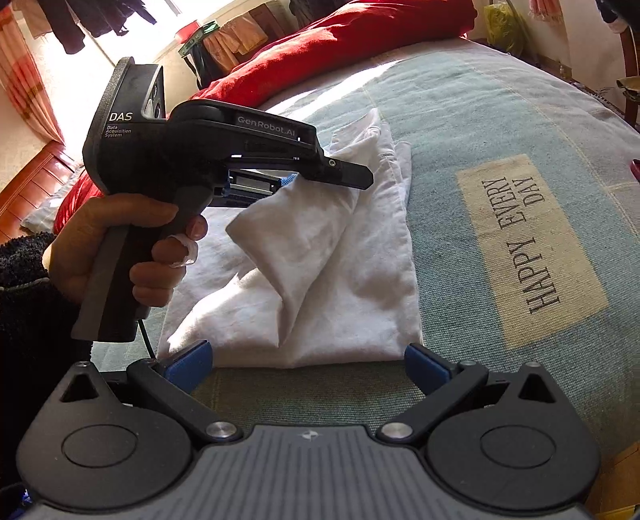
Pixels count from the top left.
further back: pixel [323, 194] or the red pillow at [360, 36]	the red pillow at [360, 36]
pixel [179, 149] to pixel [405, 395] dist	18 cm
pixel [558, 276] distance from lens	14 cm
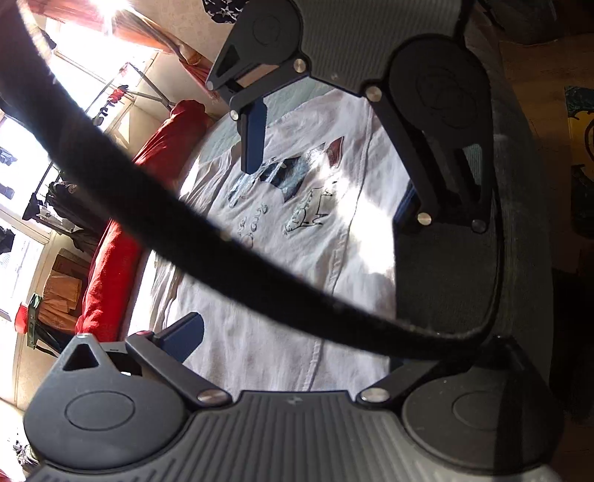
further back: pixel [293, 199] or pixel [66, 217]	pixel [66, 217]
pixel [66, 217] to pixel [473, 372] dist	197 cm
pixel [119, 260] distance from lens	62 cm
